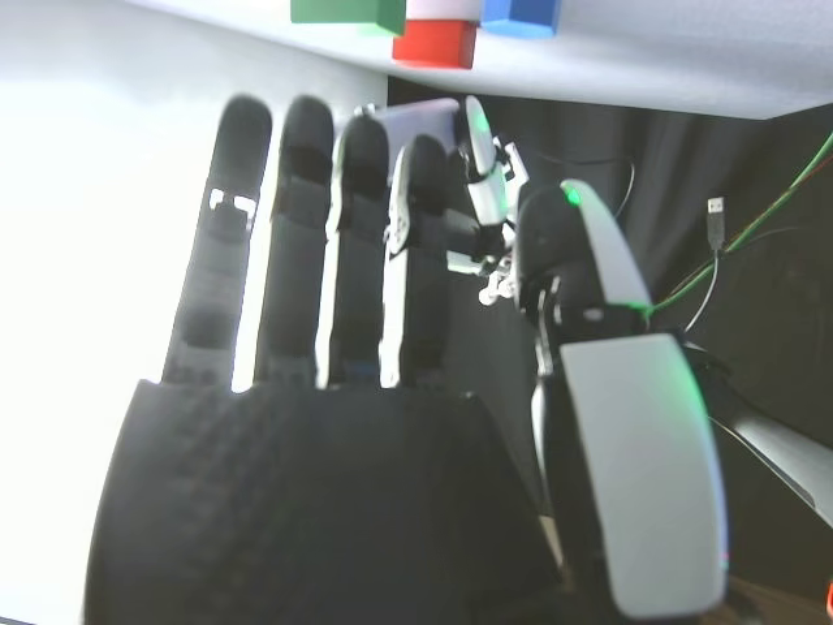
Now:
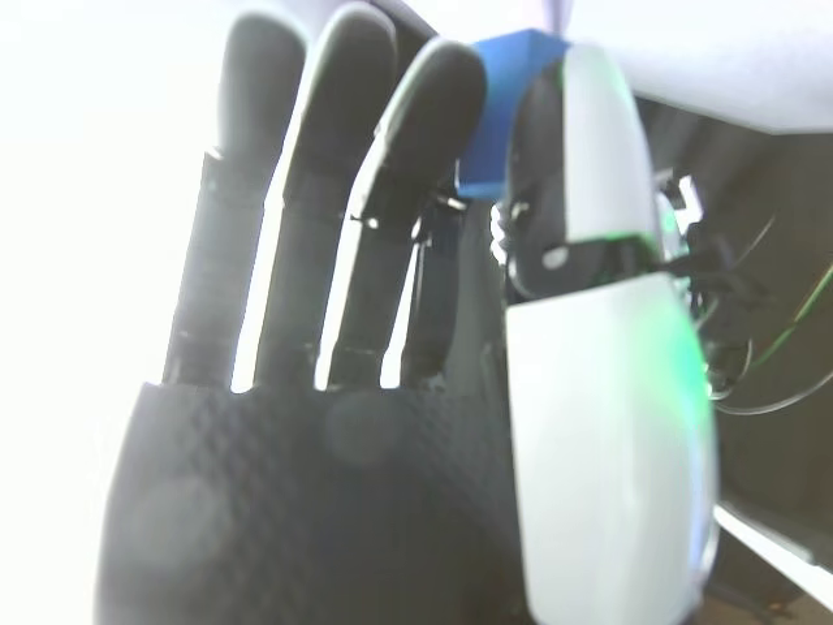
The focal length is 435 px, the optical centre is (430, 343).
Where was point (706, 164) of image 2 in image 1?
[701, 164]
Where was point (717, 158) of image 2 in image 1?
[711, 157]
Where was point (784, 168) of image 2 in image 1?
[777, 158]
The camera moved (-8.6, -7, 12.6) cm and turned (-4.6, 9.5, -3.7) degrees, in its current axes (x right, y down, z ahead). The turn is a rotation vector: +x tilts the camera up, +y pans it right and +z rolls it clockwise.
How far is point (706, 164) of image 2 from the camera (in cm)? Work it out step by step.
Same point in image 1: (701, 164)
Lens distortion: small
With the camera's turn undone = (701, 164) rotated by (4.6, -9.5, 3.7) degrees = (628, 154)
Shift in x = 628 - 706 = -78 px
Pixels from centre = 628 - 430 = 198 px
Depth = (focal length * move right - pixels from centre * move ahead) / shift = (435 * (-8.6) - 198 * 12.6) / (-78) = (-3741 - 2494.8) / (-78) = -6235.8 / (-78) = 79.9 cm
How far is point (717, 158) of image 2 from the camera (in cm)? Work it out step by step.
Same point in image 1: (711, 157)
Lens distortion: small
With the camera's turn undone = (711, 157) rotated by (4.6, -9.5, 3.7) degrees = (637, 149)
Shift in x = 637 - 717 = -80 px
Pixels from centre = 637 - 430 = 207 px
Depth = (focal length * move right - pixels from centre * move ahead) / shift = (435 * (-8.6) - 207 * 12.6) / (-80) = (-3741 - 2608.2) / (-80) = -6349.2 / (-80) = 79.4 cm
